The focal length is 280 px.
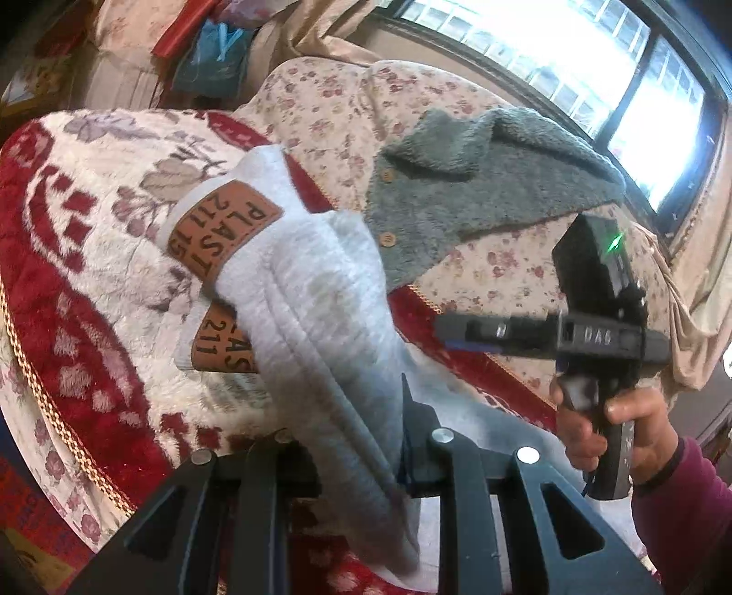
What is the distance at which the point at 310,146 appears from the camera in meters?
0.491

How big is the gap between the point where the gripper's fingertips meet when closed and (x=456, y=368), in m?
0.366

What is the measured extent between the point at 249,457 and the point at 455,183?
509mm

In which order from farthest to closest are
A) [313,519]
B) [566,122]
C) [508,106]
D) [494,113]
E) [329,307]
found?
[566,122] → [508,106] → [494,113] → [313,519] → [329,307]

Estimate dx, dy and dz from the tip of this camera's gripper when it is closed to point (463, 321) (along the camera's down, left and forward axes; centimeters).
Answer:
(-2.7, -5.6, 2.0)

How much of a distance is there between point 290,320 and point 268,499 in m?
0.048

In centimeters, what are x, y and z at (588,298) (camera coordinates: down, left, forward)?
(-0.7, -16.1, 15.5)

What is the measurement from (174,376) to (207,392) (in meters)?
0.031

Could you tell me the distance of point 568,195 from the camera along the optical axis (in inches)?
17.38

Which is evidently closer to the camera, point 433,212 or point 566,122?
point 433,212

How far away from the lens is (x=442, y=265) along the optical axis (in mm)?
494

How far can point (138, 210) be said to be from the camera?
18.3 centimetres

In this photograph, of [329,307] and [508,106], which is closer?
[329,307]

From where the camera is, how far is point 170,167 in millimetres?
228

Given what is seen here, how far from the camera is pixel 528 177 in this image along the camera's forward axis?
45.1 cm

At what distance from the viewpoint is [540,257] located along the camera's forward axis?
0.497 meters

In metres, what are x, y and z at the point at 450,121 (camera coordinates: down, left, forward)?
(-0.358, -0.166, 0.436)

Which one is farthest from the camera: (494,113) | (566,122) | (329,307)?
(566,122)

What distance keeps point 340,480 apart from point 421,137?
0.515m

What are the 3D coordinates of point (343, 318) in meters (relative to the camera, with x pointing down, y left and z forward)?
(0.003, 0.005, 0.075)

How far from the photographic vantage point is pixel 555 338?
0.373 ft

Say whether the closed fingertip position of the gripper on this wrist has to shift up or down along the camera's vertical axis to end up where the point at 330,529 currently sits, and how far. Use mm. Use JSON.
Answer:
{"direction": "down", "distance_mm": 119}

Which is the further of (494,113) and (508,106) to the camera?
(508,106)

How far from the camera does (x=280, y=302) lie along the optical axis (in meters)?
0.077

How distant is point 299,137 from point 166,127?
0.287m

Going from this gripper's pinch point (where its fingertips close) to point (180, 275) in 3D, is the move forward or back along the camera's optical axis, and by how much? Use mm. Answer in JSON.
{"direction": "forward", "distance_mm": 92}

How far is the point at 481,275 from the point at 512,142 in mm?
292
